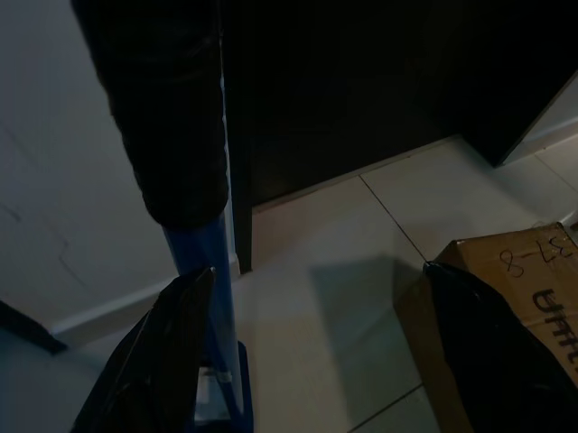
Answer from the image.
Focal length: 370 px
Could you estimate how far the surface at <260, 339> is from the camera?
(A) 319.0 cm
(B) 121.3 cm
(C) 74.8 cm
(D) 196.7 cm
C
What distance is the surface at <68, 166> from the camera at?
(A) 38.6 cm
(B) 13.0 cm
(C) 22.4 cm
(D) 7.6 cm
A
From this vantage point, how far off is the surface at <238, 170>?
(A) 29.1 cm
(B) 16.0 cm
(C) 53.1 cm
C
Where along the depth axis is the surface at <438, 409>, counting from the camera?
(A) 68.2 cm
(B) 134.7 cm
A
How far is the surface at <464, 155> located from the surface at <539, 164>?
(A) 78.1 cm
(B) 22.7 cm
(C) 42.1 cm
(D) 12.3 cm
B
